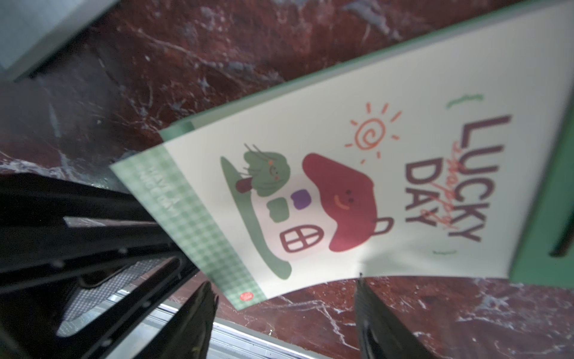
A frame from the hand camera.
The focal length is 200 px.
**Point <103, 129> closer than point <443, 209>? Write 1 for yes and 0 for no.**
0

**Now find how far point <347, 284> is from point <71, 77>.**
around 0.185 m

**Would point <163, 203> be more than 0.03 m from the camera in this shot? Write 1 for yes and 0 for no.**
1

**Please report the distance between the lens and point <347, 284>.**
around 0.135 m

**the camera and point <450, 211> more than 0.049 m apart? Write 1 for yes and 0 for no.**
1

